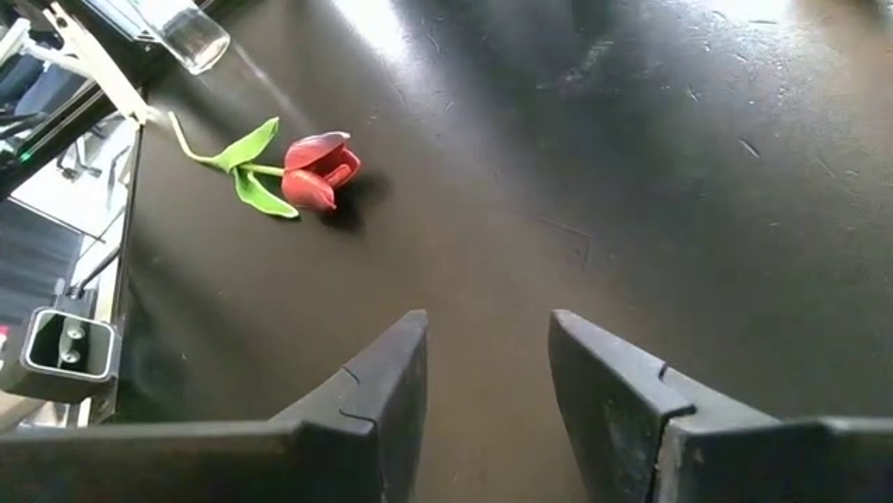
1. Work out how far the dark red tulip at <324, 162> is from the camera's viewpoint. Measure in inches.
10.5 in.
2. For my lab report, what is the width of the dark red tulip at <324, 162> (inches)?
1.6 in.
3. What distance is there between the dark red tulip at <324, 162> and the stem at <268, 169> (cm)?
5.8 cm.
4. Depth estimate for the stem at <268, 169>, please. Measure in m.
0.300 m.
